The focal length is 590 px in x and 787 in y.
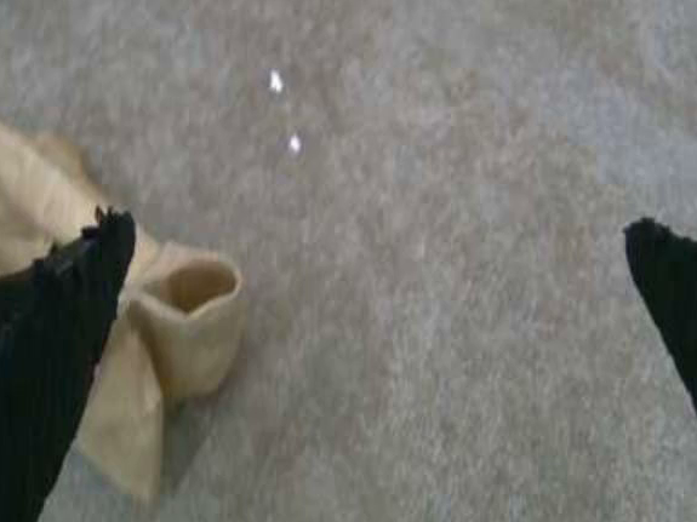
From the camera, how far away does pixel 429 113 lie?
340 mm

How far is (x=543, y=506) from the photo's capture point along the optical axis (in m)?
0.267

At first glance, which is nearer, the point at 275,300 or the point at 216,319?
the point at 216,319

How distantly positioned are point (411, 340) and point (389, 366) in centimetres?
1.5

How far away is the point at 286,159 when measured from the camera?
1.034 feet

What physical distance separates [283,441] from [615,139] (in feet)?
0.773

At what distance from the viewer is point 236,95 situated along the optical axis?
1.071 ft

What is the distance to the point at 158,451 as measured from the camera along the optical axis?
219mm

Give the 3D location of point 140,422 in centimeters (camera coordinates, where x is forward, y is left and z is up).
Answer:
(20.6, 7.3, -4.2)

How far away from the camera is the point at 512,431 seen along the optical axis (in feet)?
0.910

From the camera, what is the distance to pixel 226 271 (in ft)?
0.683

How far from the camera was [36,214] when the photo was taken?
24.2 centimetres

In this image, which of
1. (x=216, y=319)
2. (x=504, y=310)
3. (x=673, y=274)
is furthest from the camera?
(x=504, y=310)

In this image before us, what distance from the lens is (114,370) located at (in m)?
0.198

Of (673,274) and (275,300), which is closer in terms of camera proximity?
(673,274)

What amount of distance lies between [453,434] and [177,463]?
12.3 cm

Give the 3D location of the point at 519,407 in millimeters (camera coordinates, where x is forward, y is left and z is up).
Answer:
(282, -81, -52)

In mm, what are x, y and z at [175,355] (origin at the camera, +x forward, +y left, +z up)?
(212, 62, -25)

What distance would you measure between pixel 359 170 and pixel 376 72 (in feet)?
0.180

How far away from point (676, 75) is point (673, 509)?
211 mm

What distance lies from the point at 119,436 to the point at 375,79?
208mm

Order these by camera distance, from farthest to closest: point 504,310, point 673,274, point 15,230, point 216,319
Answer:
point 504,310
point 15,230
point 216,319
point 673,274
